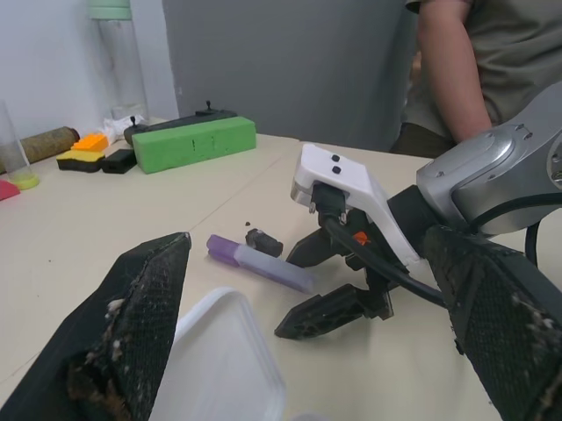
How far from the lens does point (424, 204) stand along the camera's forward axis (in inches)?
8.16

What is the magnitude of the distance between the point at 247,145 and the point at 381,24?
510 millimetres

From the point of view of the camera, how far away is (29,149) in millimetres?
553

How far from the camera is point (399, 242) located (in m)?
0.204

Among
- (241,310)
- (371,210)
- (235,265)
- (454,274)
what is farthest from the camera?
(235,265)

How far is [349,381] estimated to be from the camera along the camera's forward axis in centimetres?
21.7

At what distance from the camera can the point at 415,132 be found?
2.693 ft

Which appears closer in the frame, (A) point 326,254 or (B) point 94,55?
(A) point 326,254

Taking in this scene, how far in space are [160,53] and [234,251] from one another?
0.656 m

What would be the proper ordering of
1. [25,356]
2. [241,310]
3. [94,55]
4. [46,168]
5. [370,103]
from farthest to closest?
1. [370,103]
2. [94,55]
3. [46,168]
4. [25,356]
5. [241,310]

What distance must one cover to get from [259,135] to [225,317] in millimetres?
561

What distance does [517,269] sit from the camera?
0.069 m

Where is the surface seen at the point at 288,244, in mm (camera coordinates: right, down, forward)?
(7, 32, 347)

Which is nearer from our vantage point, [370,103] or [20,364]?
[20,364]

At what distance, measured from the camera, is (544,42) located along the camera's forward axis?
64.6 centimetres

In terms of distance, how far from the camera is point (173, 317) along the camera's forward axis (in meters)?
0.086

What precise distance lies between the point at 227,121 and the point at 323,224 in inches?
17.57

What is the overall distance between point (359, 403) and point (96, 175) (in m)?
0.490

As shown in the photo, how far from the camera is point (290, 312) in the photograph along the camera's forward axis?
0.802ft

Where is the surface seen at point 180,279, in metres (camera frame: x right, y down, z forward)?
(-0.027, 0.018, 0.094)

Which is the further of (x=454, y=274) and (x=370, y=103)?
(x=370, y=103)

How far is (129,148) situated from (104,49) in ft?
0.681

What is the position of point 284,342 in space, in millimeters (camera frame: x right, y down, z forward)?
(2, 92, 243)
